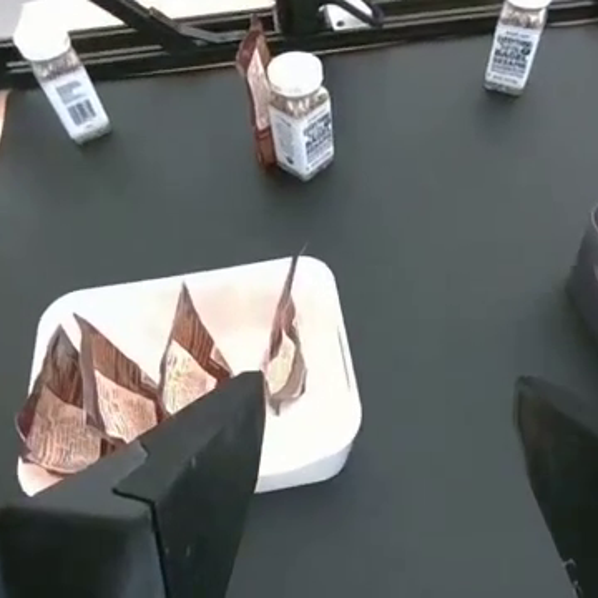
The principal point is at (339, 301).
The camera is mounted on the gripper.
Q1. Along the camera's axes (x right, y down, z forward), how many cm is the packet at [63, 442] from the gripper's fingertips in x, in y, and in z? Make each value positive if it lies on that axis's positive side of the fingertips.
A1. -16.3, 5.9, 18.5

Q2. I need the 3D location of the white-capped jar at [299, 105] in the camera's coordinate frame (x right, y down, z forward). What is it in cm?
A2. -3.5, -16.4, 44.8

